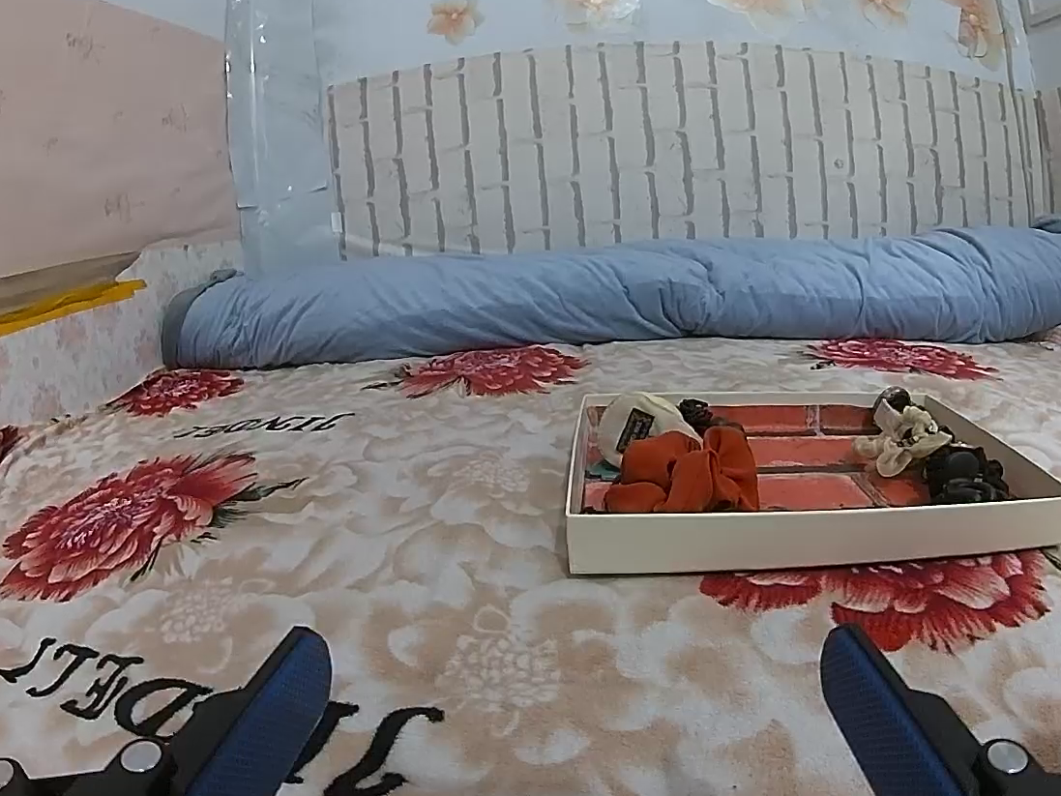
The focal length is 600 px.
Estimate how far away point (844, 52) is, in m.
1.064
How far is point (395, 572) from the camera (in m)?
0.325
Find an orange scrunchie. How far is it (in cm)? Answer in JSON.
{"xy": [671, 470], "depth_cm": 32.4}
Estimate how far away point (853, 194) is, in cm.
119.8
